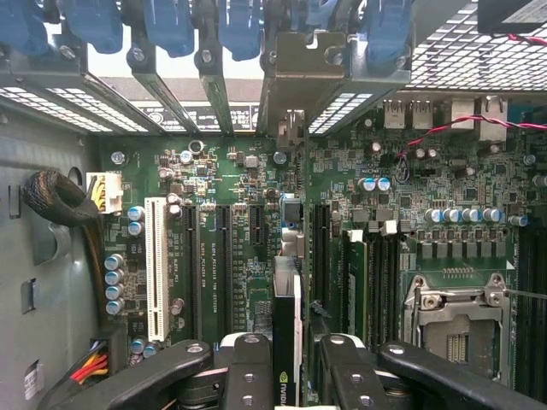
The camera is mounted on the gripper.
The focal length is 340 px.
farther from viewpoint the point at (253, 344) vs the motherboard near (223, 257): the motherboard near (223, 257)
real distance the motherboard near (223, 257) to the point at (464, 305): 16.4 centimeters
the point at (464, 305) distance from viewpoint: 22.4 centimeters
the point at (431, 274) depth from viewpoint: 22.4 centimeters
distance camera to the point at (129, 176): 20.7 centimeters
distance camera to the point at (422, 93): 18.9 centimeters
